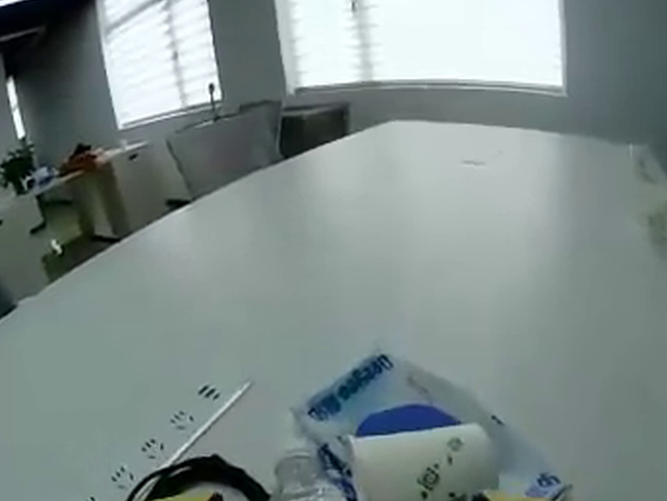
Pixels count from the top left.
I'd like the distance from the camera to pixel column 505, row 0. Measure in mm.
It's roughly 1667 mm from the lens.

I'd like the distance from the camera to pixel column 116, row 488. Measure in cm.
That's 27.9 cm.

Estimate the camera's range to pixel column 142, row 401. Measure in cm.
It's roughly 37.9 cm from the lens.

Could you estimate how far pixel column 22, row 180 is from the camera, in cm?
236.2 cm.

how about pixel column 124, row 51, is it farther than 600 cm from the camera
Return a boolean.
false

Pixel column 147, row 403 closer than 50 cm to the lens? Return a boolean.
true

